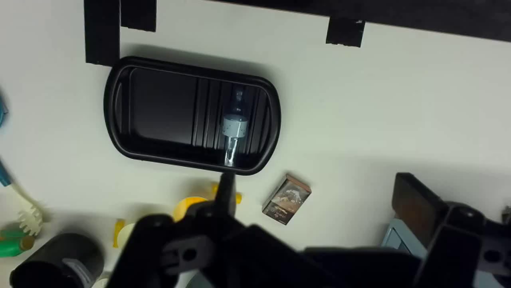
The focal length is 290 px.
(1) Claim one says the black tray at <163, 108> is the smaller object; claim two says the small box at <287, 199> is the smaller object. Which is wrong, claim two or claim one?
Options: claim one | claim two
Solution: claim one
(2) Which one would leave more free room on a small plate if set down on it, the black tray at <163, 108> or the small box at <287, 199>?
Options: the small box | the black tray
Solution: the small box
